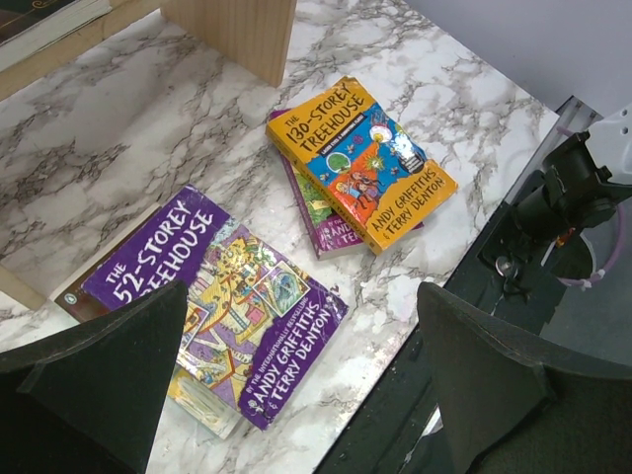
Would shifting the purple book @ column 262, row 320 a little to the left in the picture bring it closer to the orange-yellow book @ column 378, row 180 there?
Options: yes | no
no
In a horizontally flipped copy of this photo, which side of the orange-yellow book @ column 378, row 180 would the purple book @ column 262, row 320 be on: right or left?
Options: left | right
right
